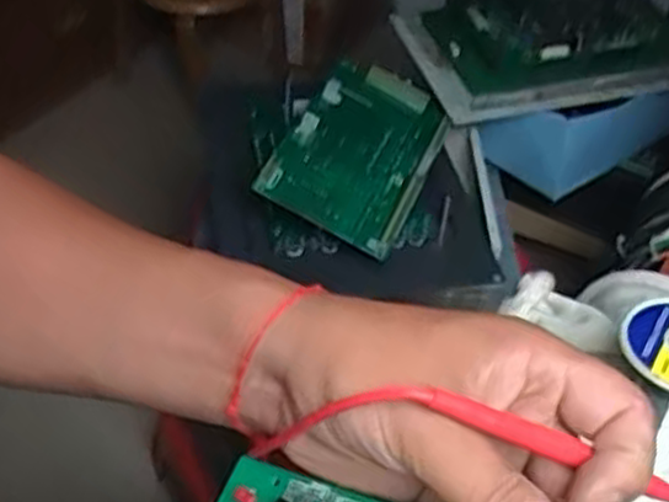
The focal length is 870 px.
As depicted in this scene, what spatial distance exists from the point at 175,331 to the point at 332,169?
40.6 centimetres

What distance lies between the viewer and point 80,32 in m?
1.50

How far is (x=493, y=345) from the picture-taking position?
0.29 m

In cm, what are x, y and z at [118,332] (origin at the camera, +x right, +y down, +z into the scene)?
(-8.3, 3.1, 33.3)

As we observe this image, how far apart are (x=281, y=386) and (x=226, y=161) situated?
1334mm

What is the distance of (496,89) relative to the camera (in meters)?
0.83

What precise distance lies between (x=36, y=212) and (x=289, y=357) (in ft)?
0.47

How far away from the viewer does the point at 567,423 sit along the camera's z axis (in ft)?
0.94

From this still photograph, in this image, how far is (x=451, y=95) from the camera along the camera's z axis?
837 mm

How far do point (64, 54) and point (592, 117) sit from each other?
40.02 inches

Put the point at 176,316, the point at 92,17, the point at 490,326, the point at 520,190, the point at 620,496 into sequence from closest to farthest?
the point at 620,496 → the point at 490,326 → the point at 176,316 → the point at 520,190 → the point at 92,17

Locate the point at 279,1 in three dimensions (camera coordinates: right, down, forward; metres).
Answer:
(-0.105, -0.479, 1.667)

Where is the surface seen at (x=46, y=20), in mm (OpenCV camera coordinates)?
(-494, -395, 1489)

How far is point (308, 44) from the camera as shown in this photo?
1719mm

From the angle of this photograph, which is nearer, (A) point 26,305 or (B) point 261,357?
(B) point 261,357

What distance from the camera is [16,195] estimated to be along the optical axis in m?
0.38

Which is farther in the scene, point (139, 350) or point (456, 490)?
point (139, 350)

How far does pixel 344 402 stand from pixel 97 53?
1.37 metres

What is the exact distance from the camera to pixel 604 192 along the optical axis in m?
0.90

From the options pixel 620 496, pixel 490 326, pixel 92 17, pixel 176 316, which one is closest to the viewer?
pixel 620 496

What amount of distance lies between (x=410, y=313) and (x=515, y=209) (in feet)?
2.19

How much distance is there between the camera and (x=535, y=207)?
3.039 ft
